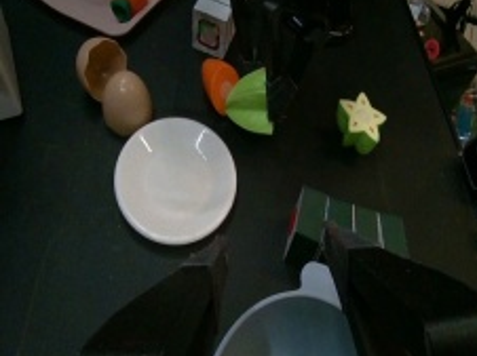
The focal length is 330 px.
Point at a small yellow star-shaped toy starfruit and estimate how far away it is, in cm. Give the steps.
Location: (359, 123)
Endpoints: (338, 123), (380, 123)
Size in the image = 380 - 338 = 42 px
True size ≈ 4.1 cm
Depth = focal length × true size / size in the image = 330 × 4.1 / 42 = 32.2 cm
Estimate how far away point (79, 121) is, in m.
0.289
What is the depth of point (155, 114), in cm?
30.9
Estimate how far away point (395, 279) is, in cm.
7.2
